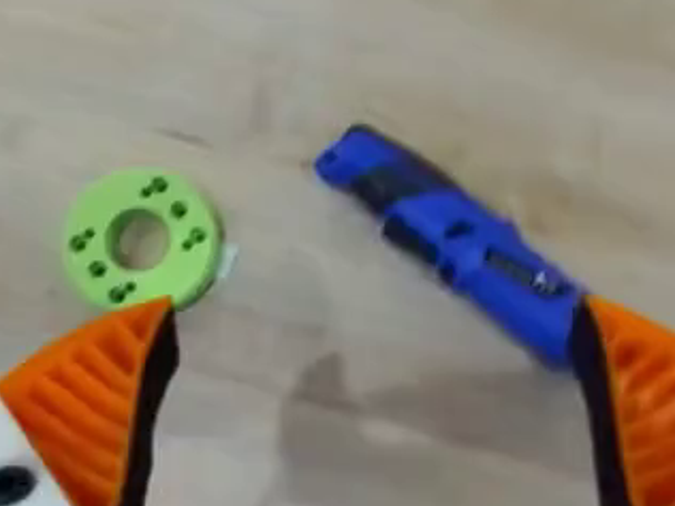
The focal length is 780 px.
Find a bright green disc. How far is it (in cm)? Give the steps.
Pixel: (139, 191)
Endpoints: (65, 240), (221, 236)
Span in the image = √((221 - 65)² + (240 - 236)²) = 156 px
Real span ≈ 9.1 cm
Distance = focal length × real span / span in the image = 780 × 9.1 / 156 = 45.5 cm
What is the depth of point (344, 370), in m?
0.459
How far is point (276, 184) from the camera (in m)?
0.478
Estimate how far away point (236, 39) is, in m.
0.494
